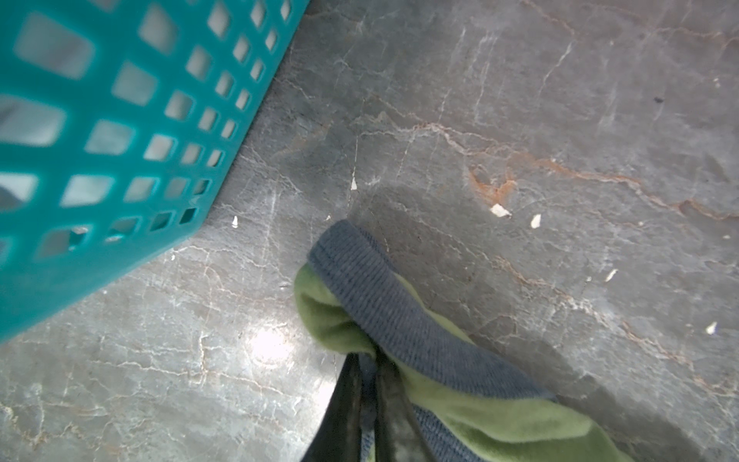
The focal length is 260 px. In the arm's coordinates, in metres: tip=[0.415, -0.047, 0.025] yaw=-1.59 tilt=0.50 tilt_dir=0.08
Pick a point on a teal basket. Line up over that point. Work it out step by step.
Teal basket: pixel (119, 119)
Going straight down, the gripper lands at: (368, 371)
Offset right in the image ~ -0.047 m
Offset up in the image ~ 0.069 m
Image right, in the arm's axes = (cos(yaw), sin(yaw)) = (cos(-1.59), sin(-1.59)) = (-0.019, -1.000)
Image up, in the arm's axes = (-sin(yaw), cos(yaw)) = (1.000, -0.019)
Move = offset right * image right + offset up * image up = -0.047 * (-0.019, -1.000) + 0.069 * (1.000, -0.019) = (0.070, 0.046) m
Goal = tip + move = (0.415, -0.047) + (0.070, 0.046) = (0.485, -0.001) m
Length of the move = sqrt(0.070**2 + 0.046**2) = 0.084 m
Lined up to begin with (within 0.02 m)? 0.084 >= 0.02, so no
